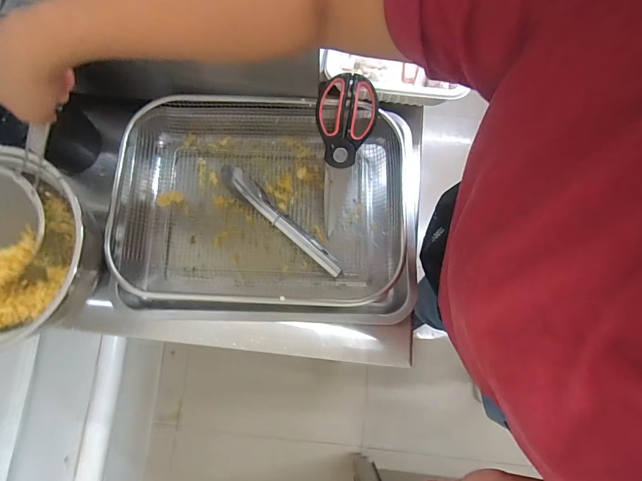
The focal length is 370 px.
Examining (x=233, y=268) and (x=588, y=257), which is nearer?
(x=588, y=257)

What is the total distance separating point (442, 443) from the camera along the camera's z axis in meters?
1.20

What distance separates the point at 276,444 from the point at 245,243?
3.005 ft

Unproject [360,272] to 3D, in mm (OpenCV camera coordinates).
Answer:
(53, 45, 516)

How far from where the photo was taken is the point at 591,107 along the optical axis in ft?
0.57

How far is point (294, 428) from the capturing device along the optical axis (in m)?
1.21

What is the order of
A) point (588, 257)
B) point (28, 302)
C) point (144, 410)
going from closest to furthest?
point (588, 257)
point (28, 302)
point (144, 410)

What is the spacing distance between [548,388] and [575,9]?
21.5cm

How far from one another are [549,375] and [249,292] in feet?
1.18

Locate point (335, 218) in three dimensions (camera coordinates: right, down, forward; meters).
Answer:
(0.020, -0.031, 0.524)

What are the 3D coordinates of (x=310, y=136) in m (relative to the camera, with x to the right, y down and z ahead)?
(-0.017, -0.153, 0.547)

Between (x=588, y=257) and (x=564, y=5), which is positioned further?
(x=588, y=257)

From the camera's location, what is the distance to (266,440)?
3.873 feet

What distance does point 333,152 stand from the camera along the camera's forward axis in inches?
19.59

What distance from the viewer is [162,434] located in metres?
1.14

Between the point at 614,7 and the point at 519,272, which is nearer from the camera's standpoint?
the point at 614,7

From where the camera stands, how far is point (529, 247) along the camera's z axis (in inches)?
8.86

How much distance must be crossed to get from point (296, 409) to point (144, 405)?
18.71 inches

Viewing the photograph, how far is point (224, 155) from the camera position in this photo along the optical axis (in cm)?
55.9

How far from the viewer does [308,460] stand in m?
1.19

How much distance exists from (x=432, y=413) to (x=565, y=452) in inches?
43.96

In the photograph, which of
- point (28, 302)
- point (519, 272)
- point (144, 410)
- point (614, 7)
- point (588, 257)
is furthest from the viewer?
point (144, 410)

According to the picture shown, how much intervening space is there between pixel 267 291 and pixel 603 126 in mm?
405
